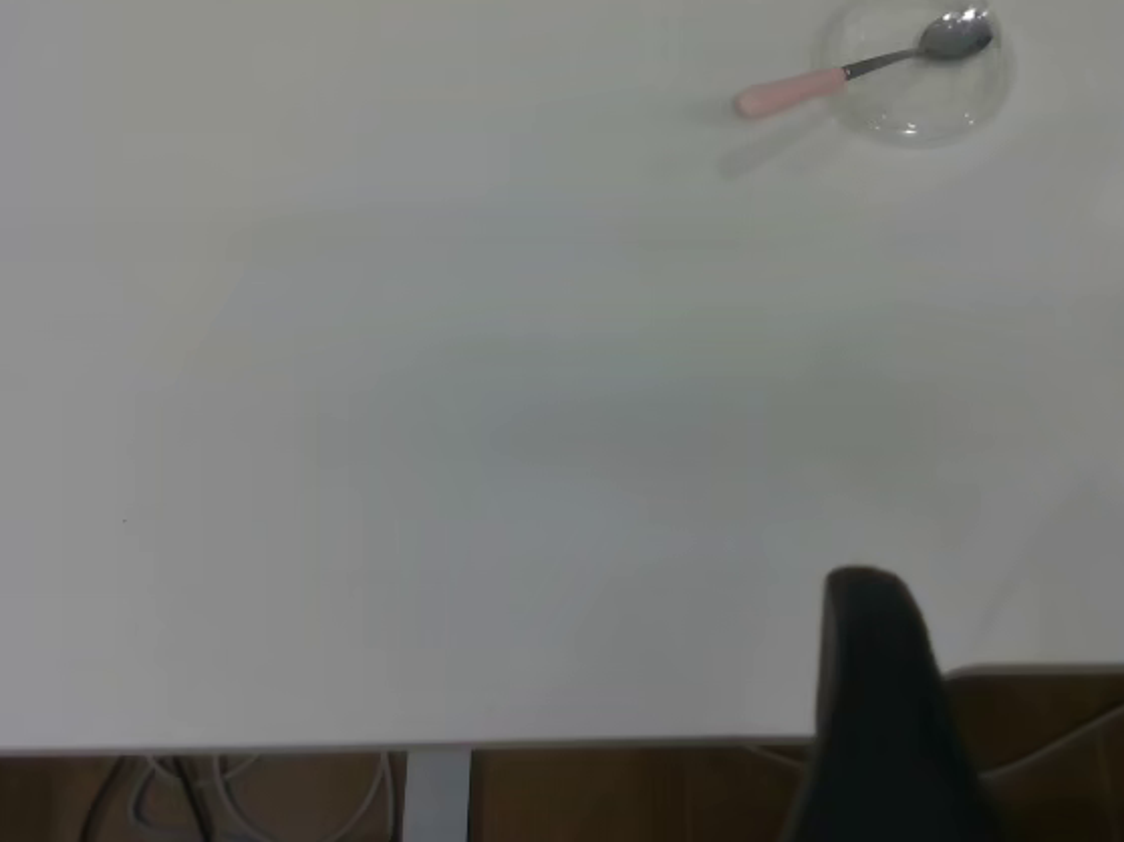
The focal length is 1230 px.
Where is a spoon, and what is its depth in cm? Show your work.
Location: (953, 37)
Edge pixels: (736, 99), (990, 26)
Apparent span = sqrt((990 - 736)^2 + (99 - 26)^2) = 264 px
True span ≈ 12.5 cm
Distance = focal length * true span / apparent span = 1230 * 12.5 / 264 = 58.2 cm
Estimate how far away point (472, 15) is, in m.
0.585
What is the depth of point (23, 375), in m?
0.506
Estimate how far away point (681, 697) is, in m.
0.452
